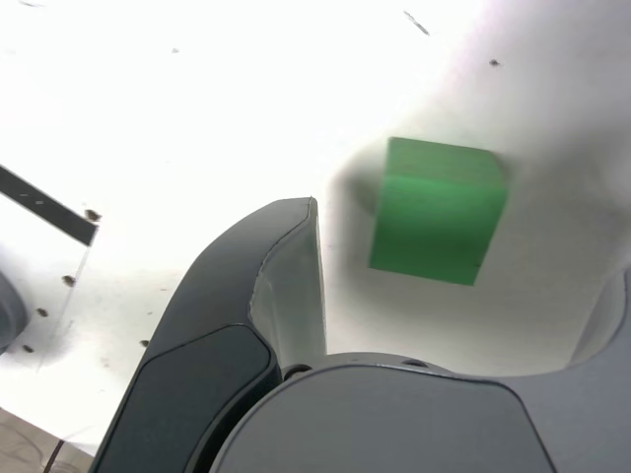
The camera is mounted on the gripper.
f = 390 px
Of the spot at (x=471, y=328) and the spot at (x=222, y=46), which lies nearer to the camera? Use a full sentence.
Out of the spot at (x=471, y=328) and the spot at (x=222, y=46), closest to the camera is the spot at (x=222, y=46).
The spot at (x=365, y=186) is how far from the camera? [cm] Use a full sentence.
The spot at (x=365, y=186) lies at roughly 17.3 centimeters from the camera.
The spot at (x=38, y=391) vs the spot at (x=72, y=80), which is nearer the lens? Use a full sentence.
Comparing the spot at (x=38, y=391) with the spot at (x=72, y=80), the nearer to the camera is the spot at (x=72, y=80).
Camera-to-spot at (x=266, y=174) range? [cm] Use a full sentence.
In camera coordinates, the spot at (x=266, y=174) has a depth of 18.0 centimeters.
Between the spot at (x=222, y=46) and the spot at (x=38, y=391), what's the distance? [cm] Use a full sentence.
The distance separating the spot at (x=222, y=46) and the spot at (x=38, y=391) is roughly 35.6 centimeters.
